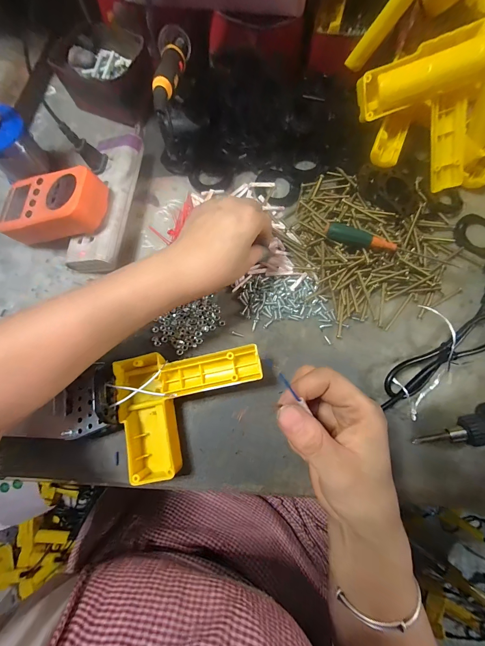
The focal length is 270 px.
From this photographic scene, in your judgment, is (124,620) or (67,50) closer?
(124,620)

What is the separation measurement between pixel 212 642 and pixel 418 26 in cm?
62.4

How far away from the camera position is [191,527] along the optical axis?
325 mm

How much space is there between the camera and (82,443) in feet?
0.911

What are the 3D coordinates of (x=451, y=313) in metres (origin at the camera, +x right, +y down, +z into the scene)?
(0.237, -0.011, 0.306)

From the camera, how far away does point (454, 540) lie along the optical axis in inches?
36.73

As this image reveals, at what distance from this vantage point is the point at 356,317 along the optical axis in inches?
11.89

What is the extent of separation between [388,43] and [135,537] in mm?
704

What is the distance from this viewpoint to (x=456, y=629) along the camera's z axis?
2.922ft

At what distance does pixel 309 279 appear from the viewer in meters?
0.308

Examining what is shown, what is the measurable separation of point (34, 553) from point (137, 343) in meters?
1.021

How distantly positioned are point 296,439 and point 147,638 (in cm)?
16.8

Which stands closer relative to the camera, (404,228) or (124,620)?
(124,620)

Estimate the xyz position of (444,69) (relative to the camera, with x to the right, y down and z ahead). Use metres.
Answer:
(0.196, -0.245, 0.262)

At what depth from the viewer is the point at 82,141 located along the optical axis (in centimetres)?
30.1

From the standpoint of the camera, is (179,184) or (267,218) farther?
(179,184)

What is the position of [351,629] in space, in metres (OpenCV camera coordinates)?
(0.095, 0.269, 0.238)

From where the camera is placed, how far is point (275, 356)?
0.966ft

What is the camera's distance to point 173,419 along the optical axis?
27.4 cm

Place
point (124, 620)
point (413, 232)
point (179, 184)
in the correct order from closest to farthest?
point (124, 620) < point (413, 232) < point (179, 184)

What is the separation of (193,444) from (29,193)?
319 millimetres

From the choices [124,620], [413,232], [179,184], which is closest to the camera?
[124,620]

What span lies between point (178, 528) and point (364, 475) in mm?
264
